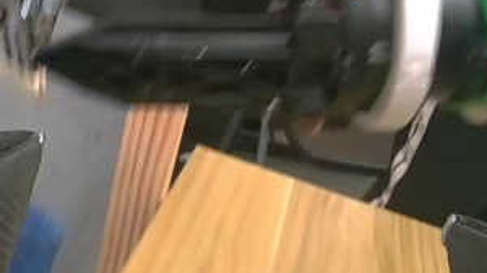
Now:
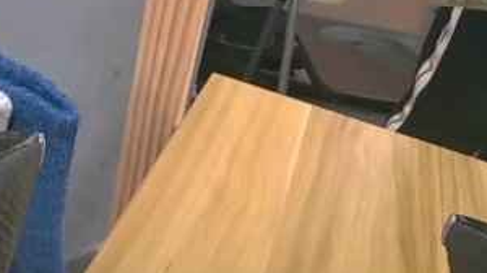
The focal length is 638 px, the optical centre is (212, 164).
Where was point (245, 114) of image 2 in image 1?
[229, 188]
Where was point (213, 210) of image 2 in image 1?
out of view
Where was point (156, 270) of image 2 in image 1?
out of view
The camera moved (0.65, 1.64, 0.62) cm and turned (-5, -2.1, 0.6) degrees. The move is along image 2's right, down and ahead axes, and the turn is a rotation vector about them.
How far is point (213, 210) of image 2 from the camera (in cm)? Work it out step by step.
Same point in image 1: out of view, so can't triangulate
Estimated depth ≈ 44.9 cm
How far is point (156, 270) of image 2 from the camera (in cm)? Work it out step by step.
Same point in image 1: out of view, so can't triangulate
Estimated depth ≈ 39.8 cm
